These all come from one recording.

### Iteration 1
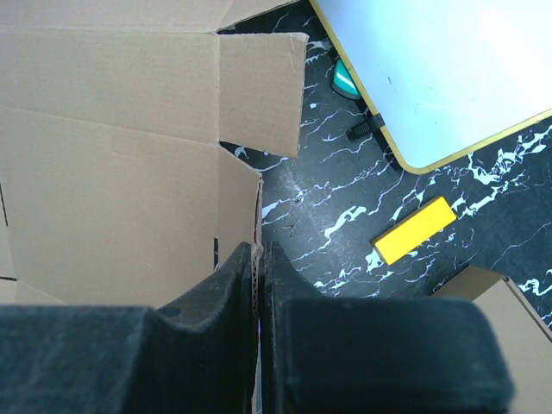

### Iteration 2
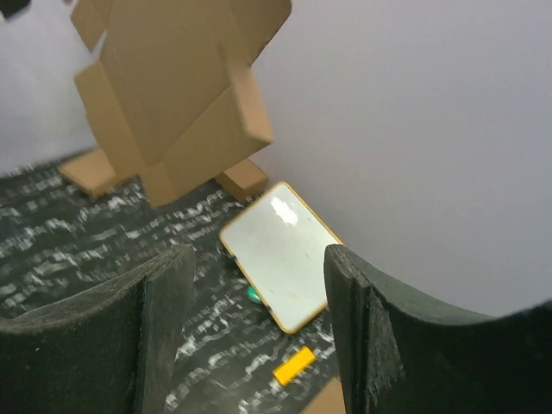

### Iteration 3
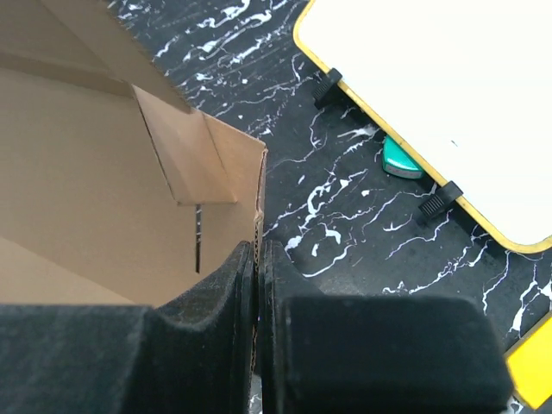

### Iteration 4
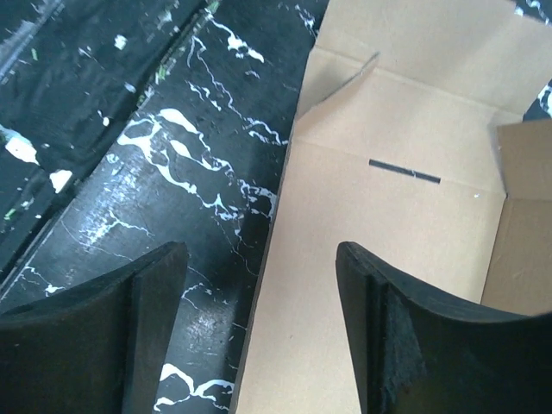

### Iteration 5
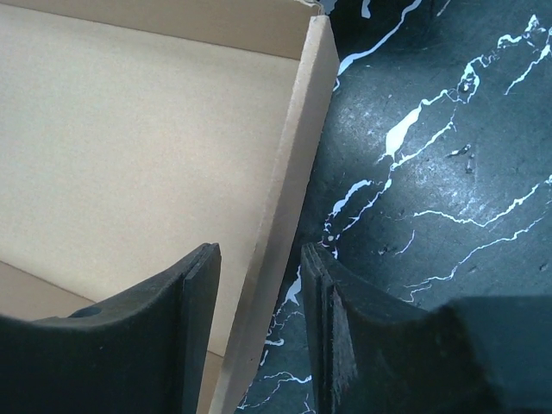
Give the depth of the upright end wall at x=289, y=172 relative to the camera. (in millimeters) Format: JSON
{"estimate_mm": 129}
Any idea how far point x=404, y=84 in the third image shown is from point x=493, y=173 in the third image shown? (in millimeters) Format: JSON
{"estimate_mm": 101}
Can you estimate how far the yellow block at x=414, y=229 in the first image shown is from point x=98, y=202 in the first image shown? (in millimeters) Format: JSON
{"estimate_mm": 296}
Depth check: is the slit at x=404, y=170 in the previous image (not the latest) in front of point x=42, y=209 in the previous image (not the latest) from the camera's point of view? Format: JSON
{"estimate": false}
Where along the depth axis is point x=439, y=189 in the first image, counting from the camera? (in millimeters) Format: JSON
{"estimate_mm": 365}
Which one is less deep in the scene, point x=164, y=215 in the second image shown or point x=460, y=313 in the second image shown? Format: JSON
{"estimate": "point x=460, y=313 in the second image shown"}
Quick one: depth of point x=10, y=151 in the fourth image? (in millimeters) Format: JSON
{"estimate_mm": 204}
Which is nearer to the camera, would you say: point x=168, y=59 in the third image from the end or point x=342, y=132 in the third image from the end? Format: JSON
{"estimate": "point x=342, y=132 in the third image from the end"}
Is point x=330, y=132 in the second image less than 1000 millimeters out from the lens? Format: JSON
{"estimate": true}
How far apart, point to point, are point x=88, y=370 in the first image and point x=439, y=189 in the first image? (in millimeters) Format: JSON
{"estimate_mm": 388}
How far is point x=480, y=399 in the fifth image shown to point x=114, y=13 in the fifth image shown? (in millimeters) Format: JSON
{"estimate_mm": 227}
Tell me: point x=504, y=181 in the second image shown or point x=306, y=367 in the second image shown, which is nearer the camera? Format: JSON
{"estimate": "point x=504, y=181 in the second image shown"}
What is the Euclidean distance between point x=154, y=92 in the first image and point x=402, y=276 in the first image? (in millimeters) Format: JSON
{"estimate_mm": 303}
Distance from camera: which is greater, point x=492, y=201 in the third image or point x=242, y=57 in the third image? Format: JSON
{"estimate": "point x=242, y=57 in the third image"}
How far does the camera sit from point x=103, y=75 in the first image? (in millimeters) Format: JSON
{"estimate_mm": 217}
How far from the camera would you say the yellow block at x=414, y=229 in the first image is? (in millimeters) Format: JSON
{"estimate_mm": 352}
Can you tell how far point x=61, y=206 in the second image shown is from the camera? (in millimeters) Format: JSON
{"estimate_mm": 861}
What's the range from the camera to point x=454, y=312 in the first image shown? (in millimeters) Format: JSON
{"estimate_mm": 33}
